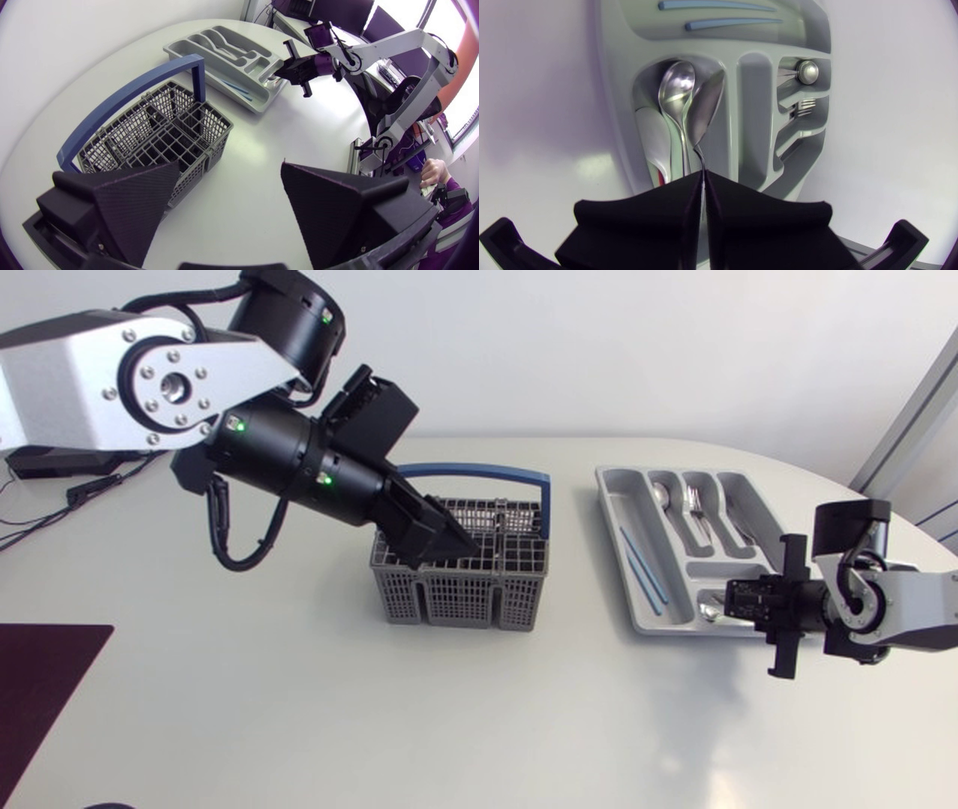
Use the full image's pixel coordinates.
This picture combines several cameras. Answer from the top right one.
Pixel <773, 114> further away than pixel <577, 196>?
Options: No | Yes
Yes
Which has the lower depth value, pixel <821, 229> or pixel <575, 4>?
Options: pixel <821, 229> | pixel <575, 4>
pixel <821, 229>
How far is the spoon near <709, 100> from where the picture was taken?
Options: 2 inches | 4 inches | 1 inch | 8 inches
4 inches
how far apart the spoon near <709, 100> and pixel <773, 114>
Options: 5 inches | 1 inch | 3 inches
3 inches
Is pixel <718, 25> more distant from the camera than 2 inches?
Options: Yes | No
Yes
